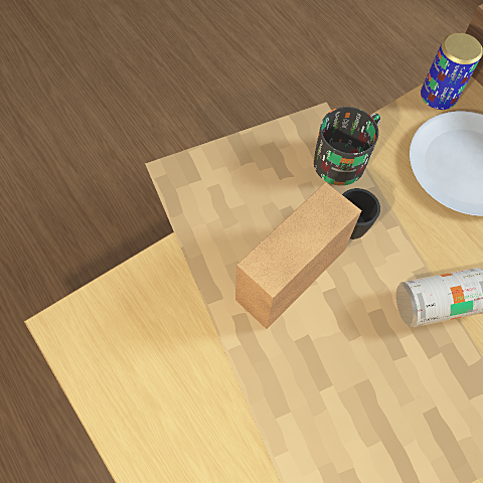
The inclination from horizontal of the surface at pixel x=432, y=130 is 22 degrees.
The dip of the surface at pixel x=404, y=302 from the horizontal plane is 90 degrees.
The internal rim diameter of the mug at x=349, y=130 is 85 mm.
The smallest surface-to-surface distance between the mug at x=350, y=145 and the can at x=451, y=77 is 127 mm.
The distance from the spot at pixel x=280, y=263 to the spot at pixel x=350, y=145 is 333 mm.
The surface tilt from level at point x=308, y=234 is 0 degrees.
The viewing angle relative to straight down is 26 degrees.
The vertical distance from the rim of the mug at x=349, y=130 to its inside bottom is 89 mm.
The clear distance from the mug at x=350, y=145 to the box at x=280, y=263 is 82 mm.
